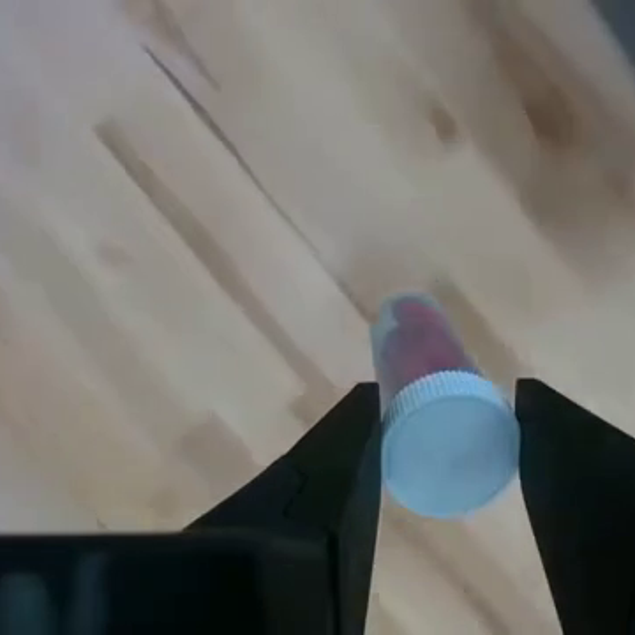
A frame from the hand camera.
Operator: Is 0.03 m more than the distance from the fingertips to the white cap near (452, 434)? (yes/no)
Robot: Yes
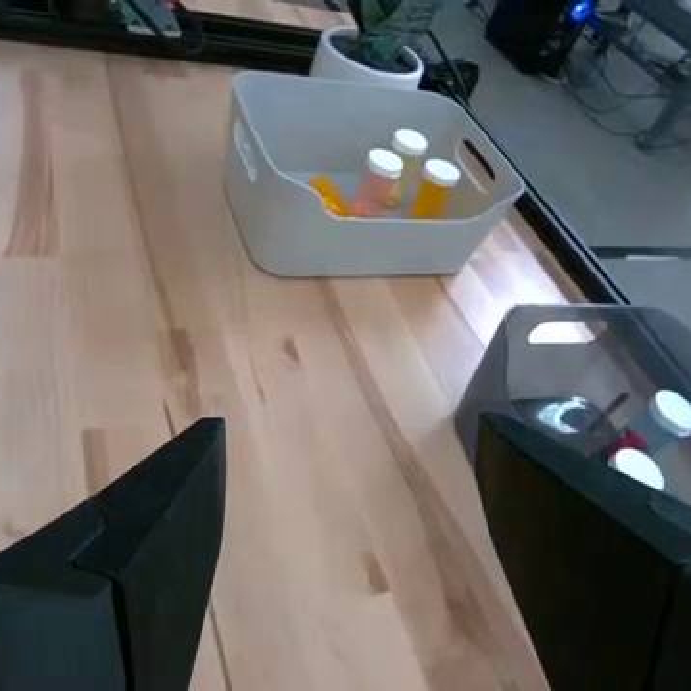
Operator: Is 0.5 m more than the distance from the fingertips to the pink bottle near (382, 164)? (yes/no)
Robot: Yes
